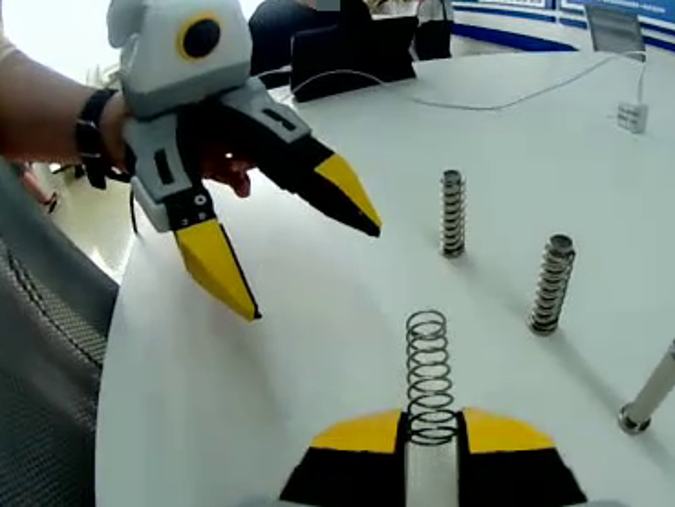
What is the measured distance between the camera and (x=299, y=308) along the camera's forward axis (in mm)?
232

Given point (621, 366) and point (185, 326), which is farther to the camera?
point (185, 326)

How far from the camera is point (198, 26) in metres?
0.17

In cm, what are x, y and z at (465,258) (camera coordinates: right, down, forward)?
(8.2, 0.4, 24.0)

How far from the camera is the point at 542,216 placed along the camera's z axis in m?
0.26

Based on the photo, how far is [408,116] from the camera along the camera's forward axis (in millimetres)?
477

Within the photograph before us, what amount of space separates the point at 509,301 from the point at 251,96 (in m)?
0.20

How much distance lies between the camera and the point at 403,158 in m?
0.38

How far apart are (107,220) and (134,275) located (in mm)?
2419

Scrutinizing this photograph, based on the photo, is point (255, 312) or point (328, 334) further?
point (328, 334)

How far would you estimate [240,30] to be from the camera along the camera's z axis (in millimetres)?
186

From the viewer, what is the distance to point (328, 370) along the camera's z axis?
0.19 meters

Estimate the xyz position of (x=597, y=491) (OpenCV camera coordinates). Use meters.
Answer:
(0.097, 0.102, 0.110)

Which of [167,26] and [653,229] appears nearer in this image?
[167,26]

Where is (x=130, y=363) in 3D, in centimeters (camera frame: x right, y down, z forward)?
(-13.6, 7.0, 21.7)

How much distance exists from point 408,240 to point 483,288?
2.68 inches

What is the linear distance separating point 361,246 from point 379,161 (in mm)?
138

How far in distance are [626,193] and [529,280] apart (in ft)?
0.52

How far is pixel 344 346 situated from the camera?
20.3cm

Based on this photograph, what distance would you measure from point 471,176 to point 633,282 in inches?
6.87

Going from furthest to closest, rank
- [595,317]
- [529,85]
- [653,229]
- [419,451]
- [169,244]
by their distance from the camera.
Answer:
[529,85]
[169,244]
[653,229]
[595,317]
[419,451]

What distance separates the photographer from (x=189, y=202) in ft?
0.56

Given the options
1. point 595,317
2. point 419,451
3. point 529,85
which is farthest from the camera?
point 529,85
